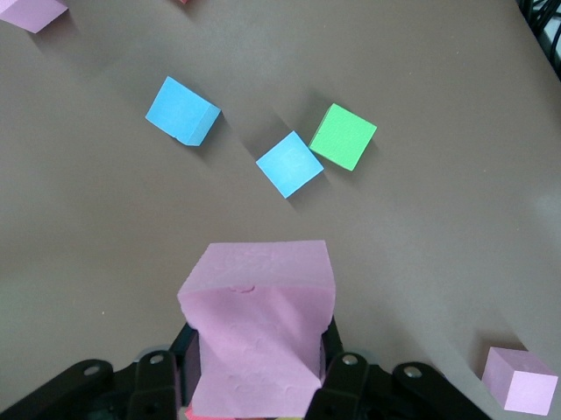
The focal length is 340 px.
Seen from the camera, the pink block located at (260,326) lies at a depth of 13.3 cm.
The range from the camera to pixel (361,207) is 48.6 cm.
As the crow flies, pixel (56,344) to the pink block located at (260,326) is 57.5 cm.
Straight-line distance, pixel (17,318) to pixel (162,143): 37.7 cm.
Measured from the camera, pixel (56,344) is 54.8 cm away.
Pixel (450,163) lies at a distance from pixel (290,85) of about 24.5 cm.
